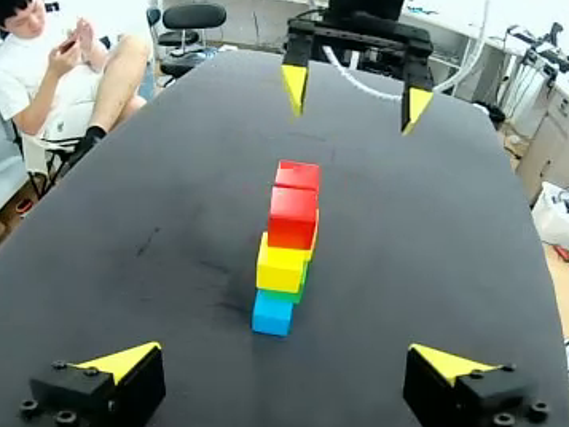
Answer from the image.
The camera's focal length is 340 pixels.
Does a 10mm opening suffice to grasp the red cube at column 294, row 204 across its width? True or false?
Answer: False
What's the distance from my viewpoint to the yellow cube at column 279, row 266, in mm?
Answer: 220mm
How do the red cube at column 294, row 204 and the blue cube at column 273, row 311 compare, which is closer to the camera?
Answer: The red cube
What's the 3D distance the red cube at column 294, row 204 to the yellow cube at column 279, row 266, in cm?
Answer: 4.2cm
